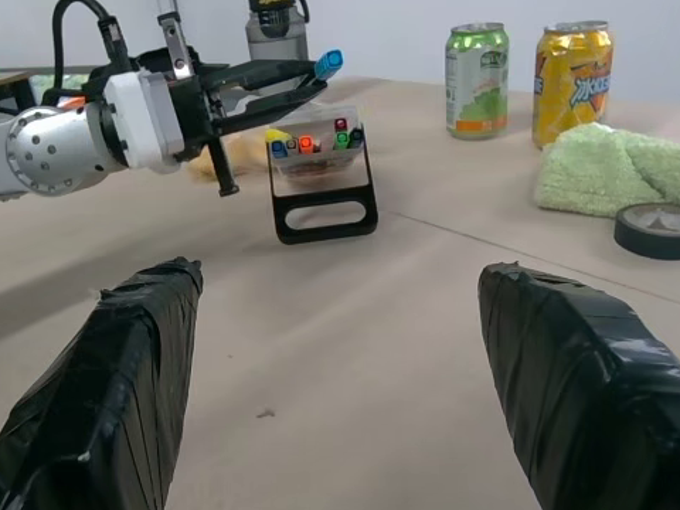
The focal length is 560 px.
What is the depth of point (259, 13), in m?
0.749
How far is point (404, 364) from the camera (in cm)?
28.0
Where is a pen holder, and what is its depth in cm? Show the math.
Position in the image: (330, 176)
Edge pixels: (311, 123), (329, 238)
Span in the image = √((329 - 311)² + (238 - 123)²) = 116 px
Actual span ≈ 8.6 cm
Distance = focal length × actual span / span in the image = 560 × 8.6 / 116 = 41.5 cm
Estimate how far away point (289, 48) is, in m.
0.751
